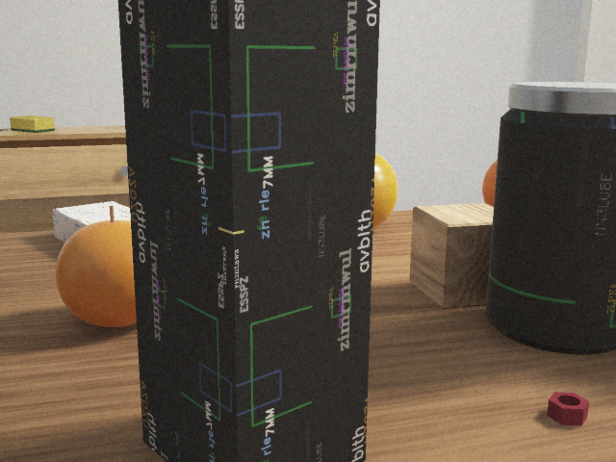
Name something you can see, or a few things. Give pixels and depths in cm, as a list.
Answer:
- jar (574, 214): 36.9 cm
- nut (568, 408): 31.6 cm
- cube (451, 253): 45.2 cm

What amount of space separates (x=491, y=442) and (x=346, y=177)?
14.1cm

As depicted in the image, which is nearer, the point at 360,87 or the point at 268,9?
the point at 268,9

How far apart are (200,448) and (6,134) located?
1.896m

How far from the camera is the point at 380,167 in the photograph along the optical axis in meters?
0.625

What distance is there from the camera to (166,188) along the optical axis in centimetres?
25.1

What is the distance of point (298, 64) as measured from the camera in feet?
0.743

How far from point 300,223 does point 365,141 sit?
0.131ft

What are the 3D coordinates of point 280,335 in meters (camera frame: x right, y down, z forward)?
(-0.010, 0.036, 0.244)

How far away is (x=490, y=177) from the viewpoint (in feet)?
2.207

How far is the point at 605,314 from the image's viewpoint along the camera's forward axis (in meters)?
0.382

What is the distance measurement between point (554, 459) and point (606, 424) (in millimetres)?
44

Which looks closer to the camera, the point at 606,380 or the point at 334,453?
the point at 334,453

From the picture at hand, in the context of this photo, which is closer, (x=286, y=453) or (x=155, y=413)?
(x=286, y=453)

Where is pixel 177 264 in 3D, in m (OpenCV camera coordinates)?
(-0.047, 0.012, 0.254)

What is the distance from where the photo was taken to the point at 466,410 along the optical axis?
33.1 centimetres

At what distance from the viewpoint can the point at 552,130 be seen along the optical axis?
36.5cm

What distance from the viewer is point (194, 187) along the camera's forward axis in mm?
236
